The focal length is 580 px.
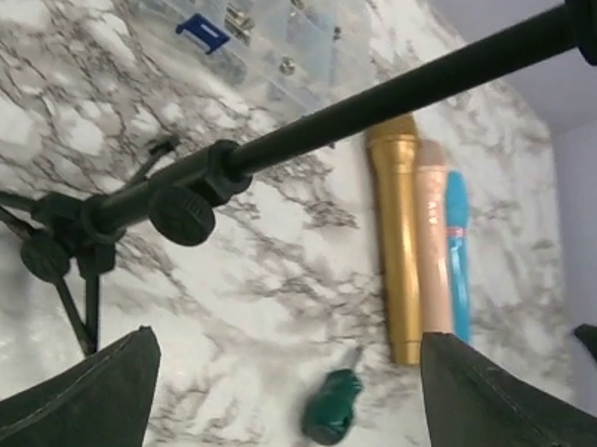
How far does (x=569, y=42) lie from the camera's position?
123 millimetres

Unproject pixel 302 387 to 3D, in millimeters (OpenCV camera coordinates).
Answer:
(3, 123, 427)

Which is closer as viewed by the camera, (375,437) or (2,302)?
(2,302)

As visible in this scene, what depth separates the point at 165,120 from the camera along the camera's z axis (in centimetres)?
38.5

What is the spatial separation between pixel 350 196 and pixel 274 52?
5.41 inches

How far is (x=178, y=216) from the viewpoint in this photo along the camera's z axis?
19.0cm

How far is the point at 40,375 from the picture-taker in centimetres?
29.0

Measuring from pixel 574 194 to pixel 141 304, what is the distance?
863mm

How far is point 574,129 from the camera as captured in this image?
1.019 metres

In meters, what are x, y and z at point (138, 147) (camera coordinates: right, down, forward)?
(-0.098, -0.046, 0.365)

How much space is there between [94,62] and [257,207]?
0.144m

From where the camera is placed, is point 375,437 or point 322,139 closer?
point 322,139

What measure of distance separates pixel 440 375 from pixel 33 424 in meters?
0.082

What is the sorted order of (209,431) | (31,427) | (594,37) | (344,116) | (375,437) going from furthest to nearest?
(375,437) → (209,431) → (344,116) → (594,37) → (31,427)

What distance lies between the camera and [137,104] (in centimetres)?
37.1

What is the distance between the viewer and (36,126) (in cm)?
31.9

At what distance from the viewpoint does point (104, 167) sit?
344 millimetres

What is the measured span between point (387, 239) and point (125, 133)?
25.8cm

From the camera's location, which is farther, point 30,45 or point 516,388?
point 30,45

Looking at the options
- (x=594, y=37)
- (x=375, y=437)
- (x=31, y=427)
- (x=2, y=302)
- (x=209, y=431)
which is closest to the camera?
(x=31, y=427)

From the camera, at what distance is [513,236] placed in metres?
0.792

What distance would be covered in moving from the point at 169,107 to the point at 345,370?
0.229 m

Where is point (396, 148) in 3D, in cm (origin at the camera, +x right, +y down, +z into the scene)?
(8.9, -6.7, 53.0)
